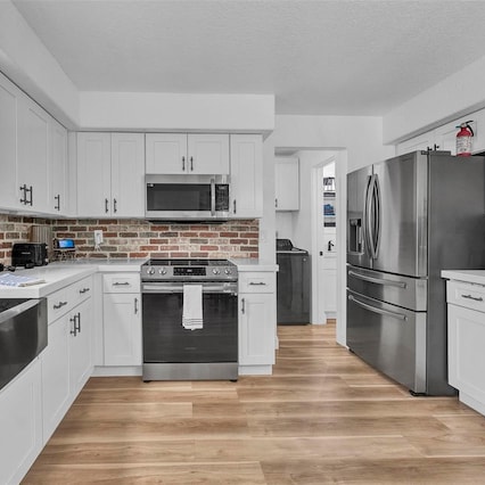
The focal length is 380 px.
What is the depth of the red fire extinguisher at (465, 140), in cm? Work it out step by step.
Opposite edges: (465, 121), (465, 155)
Actual span ≈ 25.7 cm
Apparent span = 155 − 121 = 34 px
Depth = focal length × actual span / apparent span = 380 × 25.7 / 34 = 287.2 cm
